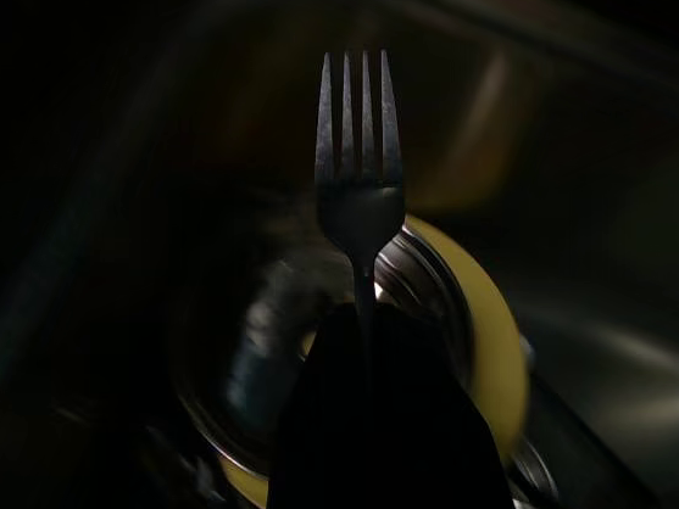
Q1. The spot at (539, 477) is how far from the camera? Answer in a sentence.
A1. The photo places the spot at (539, 477) at a depth of 32.5 centimetres.

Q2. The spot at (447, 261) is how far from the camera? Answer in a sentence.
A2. The photo places the spot at (447, 261) at a depth of 28.4 centimetres.

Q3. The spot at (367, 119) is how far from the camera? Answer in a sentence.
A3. The photo places the spot at (367, 119) at a depth of 12.3 centimetres.

